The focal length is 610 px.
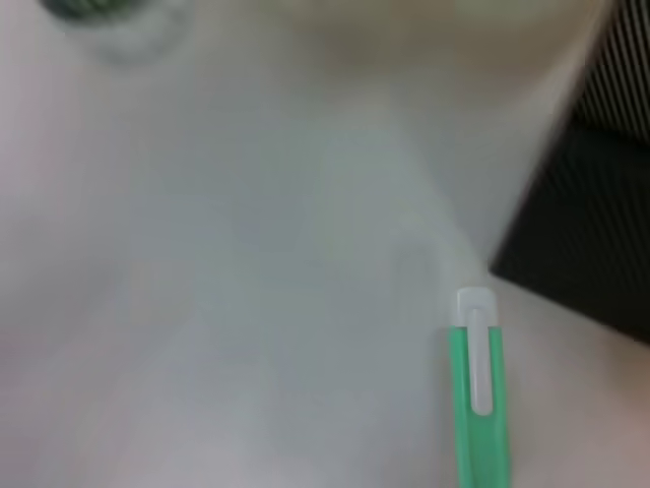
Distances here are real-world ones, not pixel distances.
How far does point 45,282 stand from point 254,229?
0.274ft

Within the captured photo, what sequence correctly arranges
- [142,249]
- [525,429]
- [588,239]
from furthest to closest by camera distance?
[142,249]
[525,429]
[588,239]

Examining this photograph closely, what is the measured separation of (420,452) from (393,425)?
0.013 meters

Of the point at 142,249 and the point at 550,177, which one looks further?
the point at 142,249

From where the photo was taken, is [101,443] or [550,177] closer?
[550,177]

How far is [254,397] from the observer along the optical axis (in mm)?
223

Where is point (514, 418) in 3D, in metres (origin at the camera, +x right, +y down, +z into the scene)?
(0.063, 0.059, 0.212)

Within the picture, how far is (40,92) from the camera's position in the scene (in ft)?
0.854

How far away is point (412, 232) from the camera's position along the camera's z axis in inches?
9.15

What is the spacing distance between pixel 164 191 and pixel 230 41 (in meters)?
0.070

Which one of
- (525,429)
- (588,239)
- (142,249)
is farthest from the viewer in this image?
(142,249)

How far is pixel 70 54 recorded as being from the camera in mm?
263

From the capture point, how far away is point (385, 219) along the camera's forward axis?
0.770ft

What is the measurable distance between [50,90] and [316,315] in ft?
0.485

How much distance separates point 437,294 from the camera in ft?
0.741

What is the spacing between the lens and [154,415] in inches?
8.82

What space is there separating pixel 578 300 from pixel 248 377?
0.391 feet

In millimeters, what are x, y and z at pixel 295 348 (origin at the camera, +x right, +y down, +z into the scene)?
(-14, 38, 226)

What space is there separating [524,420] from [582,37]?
15.1 centimetres

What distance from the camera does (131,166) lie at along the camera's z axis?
24.9cm

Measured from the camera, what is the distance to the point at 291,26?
0.257 meters

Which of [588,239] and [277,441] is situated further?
[277,441]

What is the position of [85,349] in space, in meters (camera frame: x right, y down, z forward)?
(-0.092, 0.039, 0.233)
